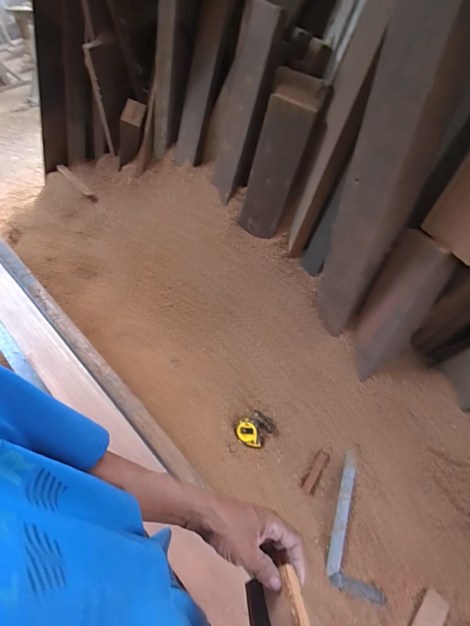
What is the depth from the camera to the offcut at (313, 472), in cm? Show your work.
Edges: (324, 450), (305, 493)
Actual size across the view ~ 12.3 cm
Size in pixels = sqrt((324 - 305)**2 + (493 - 450)**2) = 47 px
Focal length ~ 330 px
Distance = focal length * actual size / size in pixels = 330 * 12.3 / 47 = 86.4 cm
